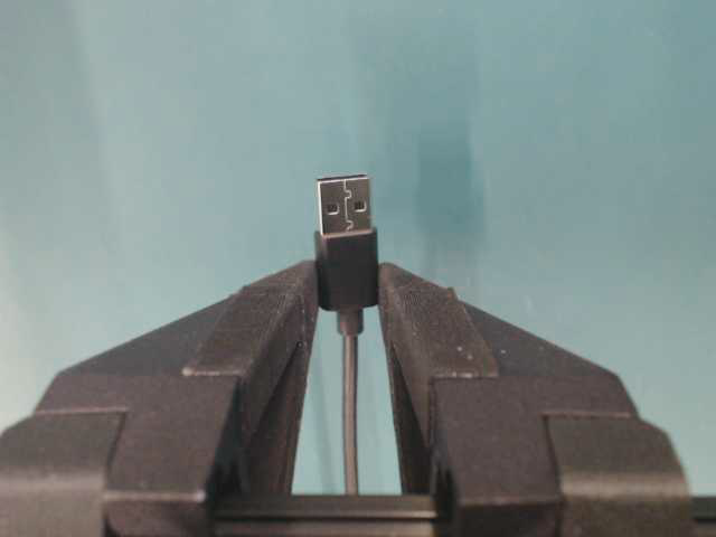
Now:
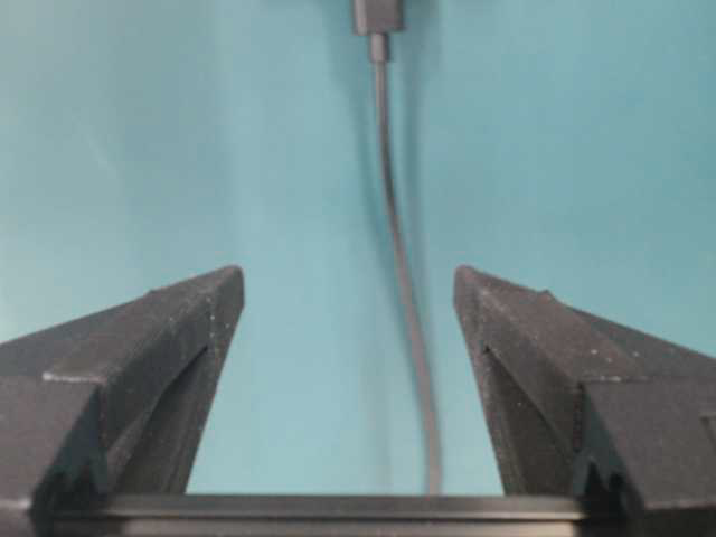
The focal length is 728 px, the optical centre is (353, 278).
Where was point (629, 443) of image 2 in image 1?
on the gripper
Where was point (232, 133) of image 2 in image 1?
out of view
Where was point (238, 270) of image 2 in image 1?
moved
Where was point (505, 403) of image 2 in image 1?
on the gripper
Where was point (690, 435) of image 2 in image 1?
on the gripper
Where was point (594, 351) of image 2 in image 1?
on the gripper
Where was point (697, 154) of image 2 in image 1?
out of view
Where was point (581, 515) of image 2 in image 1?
on the gripper
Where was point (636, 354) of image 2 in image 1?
on the gripper
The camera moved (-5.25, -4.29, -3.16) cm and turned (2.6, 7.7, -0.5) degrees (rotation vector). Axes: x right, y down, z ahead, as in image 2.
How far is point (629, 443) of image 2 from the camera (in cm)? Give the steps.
Match in image 1: it moves with the camera, so can't triangulate
Depth ≈ 7.7 cm
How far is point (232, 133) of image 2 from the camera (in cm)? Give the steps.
Match in image 1: out of view, so can't triangulate
Depth ≈ 20.5 cm
